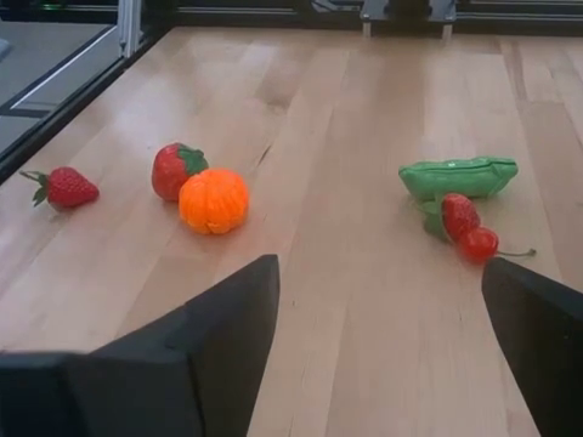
Operator: If we want the green pea pod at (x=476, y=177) and the red fruit at (x=179, y=162) less likely to touch, which way should the green pea pod be nudged sideways in the picture, left or right?
A. right
B. left
Robot: A
Operator: In the camera's view, should the gripper head right or left to get from the green pea pod to the red fruit at (x=179, y=162)?
A. left
B. right
Robot: A
